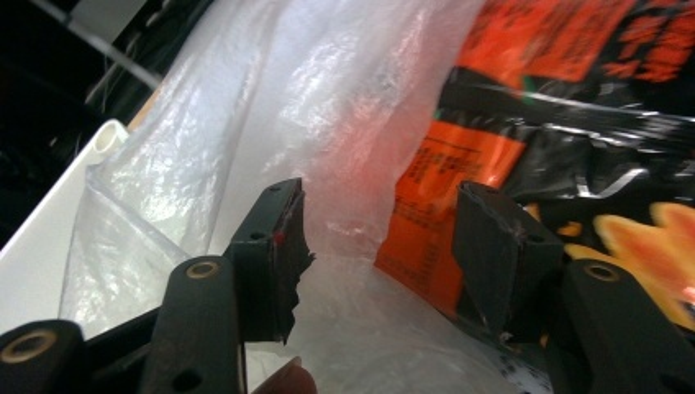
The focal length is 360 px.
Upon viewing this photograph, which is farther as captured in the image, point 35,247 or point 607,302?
point 35,247

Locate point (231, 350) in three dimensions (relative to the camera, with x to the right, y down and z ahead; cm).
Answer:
(-1.7, 2.2, 5.2)

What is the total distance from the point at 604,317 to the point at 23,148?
2.00 meters

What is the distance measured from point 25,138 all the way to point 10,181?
0.905ft

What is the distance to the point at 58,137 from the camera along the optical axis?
1.53 meters

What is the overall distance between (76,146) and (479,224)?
1952 mm

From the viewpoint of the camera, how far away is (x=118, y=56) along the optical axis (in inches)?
53.44

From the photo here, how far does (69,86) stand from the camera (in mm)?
1376

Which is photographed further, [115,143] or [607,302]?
[115,143]

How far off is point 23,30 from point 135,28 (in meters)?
0.53

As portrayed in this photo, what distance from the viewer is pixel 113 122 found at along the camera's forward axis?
184 mm

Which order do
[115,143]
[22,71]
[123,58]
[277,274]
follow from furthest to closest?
[123,58]
[22,71]
[115,143]
[277,274]

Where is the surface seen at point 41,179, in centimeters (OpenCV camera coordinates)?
(-122.1, -7.1, 140.8)

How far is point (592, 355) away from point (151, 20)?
2137mm

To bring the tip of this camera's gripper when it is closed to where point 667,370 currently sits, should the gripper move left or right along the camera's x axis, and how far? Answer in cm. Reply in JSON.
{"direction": "right", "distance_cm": 3.4}

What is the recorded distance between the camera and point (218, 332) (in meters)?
0.06

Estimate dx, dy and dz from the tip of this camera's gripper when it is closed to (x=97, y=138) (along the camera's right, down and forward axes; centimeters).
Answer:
(-14.3, -3.9, 7.5)

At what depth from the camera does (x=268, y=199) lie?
3.71 inches

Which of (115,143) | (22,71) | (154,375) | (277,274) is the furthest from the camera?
(22,71)

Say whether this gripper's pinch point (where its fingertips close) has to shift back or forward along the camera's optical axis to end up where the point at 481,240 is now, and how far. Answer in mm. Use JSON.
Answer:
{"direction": "back", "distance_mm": 28}

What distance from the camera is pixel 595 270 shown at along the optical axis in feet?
0.22

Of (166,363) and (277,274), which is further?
(277,274)

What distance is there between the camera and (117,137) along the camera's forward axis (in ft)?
0.59

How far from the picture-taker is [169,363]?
0.163 feet

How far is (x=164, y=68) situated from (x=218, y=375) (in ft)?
6.08

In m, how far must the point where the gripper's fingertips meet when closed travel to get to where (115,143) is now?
0.15

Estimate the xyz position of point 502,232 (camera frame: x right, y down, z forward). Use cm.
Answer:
(3.3, 0.7, 7.6)
